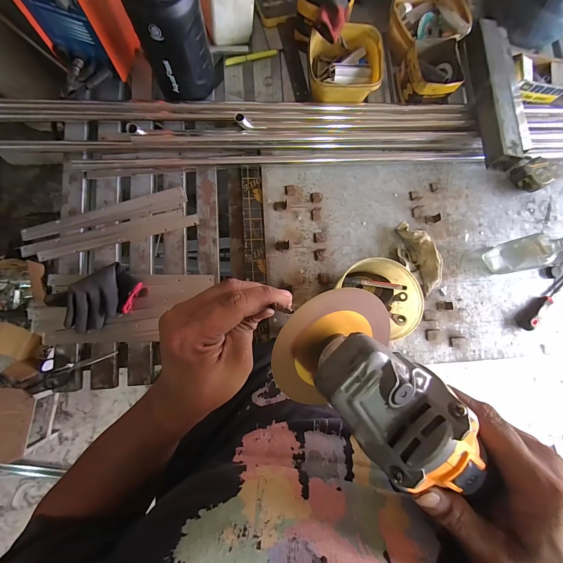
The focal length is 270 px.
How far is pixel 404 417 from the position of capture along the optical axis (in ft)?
0.557

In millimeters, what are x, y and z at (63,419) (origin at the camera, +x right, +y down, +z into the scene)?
(-1075, 678, 1349)

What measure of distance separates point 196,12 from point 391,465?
73.9cm

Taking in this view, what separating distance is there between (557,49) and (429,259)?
797mm

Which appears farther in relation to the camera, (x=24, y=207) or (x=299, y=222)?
(x=24, y=207)

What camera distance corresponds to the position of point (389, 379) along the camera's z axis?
6.44 inches

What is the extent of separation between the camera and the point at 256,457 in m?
0.275

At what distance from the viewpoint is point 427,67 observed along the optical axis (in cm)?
67.5

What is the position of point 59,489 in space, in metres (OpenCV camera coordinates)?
(-0.232, 0.216, 0.285)

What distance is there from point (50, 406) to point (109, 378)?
3.517 feet

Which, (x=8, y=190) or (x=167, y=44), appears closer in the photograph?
(x=167, y=44)

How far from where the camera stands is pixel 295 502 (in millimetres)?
212

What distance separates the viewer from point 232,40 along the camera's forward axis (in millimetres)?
680

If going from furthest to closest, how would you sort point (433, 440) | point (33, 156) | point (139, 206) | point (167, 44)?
point (33, 156), point (139, 206), point (167, 44), point (433, 440)

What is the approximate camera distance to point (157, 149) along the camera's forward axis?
645 mm

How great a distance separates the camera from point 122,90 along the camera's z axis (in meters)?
0.666

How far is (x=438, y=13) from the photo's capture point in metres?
0.704

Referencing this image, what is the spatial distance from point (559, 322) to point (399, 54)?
2.590ft

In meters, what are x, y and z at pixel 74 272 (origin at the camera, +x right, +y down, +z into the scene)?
(-0.460, -0.019, 0.607)

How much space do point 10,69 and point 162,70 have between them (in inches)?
36.69

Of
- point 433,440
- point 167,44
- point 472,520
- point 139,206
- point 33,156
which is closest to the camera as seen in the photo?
point 433,440

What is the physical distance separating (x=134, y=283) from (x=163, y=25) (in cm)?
48.9

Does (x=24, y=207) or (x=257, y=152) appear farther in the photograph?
(x=24, y=207)
